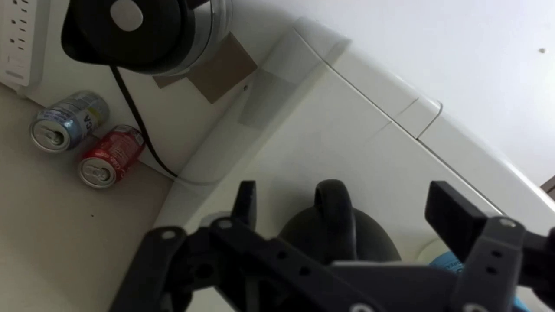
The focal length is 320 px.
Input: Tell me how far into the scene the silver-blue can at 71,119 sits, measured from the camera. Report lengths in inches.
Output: 18.1
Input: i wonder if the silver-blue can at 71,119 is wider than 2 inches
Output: yes
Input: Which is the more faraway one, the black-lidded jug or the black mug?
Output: black-lidded jug
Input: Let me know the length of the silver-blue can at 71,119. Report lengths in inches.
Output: 4.9
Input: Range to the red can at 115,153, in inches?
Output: 19.4
